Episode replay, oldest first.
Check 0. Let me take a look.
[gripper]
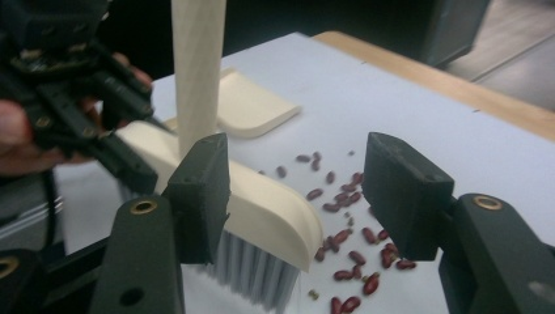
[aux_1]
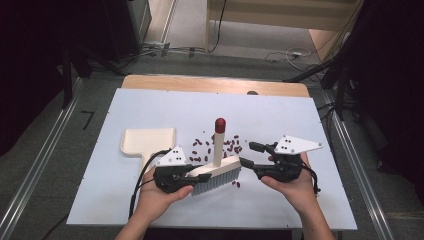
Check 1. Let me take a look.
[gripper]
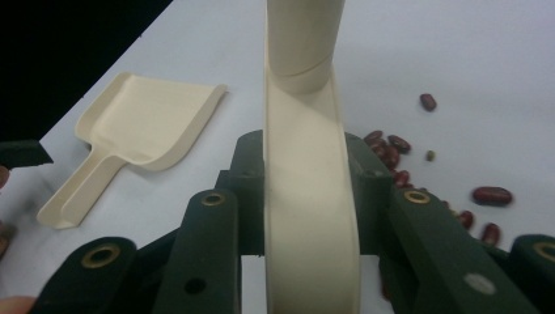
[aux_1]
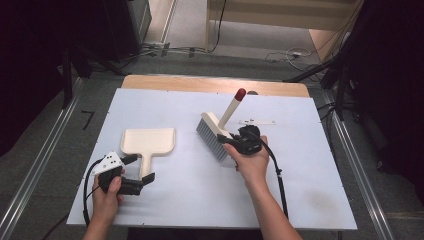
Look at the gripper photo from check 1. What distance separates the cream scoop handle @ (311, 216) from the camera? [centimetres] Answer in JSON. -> {"result_cm": 7.9}
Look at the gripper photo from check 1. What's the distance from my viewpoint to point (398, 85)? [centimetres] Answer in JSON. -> {"result_cm": 20.3}
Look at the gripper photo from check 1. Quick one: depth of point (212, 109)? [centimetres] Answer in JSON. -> {"result_cm": 26.2}
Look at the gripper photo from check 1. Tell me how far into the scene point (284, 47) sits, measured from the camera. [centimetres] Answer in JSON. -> {"result_cm": 8.5}
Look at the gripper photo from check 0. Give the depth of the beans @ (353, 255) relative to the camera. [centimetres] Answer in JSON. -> {"result_cm": 24.5}
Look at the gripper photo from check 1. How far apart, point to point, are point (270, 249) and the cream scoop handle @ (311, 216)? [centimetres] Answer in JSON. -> {"result_cm": 1.4}
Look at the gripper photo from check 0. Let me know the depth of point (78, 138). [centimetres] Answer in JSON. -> {"result_cm": 16.4}
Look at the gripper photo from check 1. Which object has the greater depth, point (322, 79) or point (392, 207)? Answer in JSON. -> {"result": "point (322, 79)"}
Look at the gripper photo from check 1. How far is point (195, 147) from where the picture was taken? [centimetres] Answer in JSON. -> {"result_cm": 25.2}
